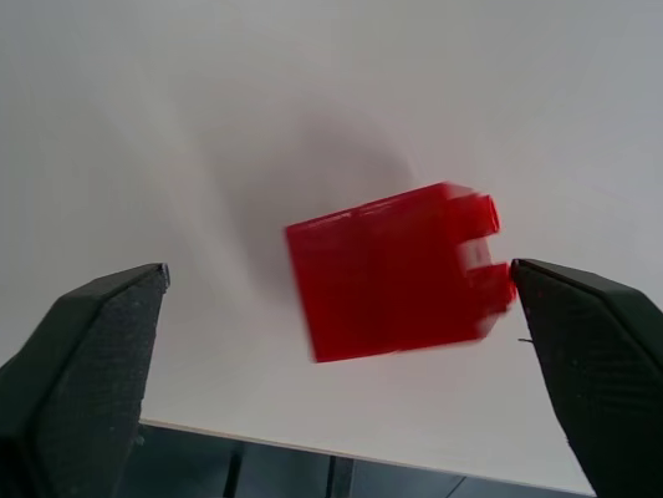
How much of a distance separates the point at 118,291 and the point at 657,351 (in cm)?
7.9

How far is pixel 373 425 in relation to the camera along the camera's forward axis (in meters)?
0.124

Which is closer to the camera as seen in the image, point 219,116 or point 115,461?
point 115,461

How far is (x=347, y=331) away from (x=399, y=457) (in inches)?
1.61

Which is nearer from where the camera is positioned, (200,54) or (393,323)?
(393,323)

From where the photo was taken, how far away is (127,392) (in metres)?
0.081

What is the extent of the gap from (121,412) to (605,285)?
8.0 cm

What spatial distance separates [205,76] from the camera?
0.142 m

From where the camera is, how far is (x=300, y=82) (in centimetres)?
14.1

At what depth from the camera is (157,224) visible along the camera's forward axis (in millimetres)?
138

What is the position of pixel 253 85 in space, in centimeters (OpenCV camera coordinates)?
(-2.3, -4.8, 14.2)

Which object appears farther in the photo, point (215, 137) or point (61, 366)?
point (215, 137)

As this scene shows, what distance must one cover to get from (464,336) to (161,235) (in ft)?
0.282

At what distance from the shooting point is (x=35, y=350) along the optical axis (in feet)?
0.211

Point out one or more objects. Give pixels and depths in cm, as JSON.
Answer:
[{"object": "red cube", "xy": [396, 268], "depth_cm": 10.4}]

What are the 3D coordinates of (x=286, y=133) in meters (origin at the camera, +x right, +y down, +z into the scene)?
(-0.013, -0.033, 0.140)

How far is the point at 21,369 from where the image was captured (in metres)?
0.061

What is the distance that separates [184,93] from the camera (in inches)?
5.59
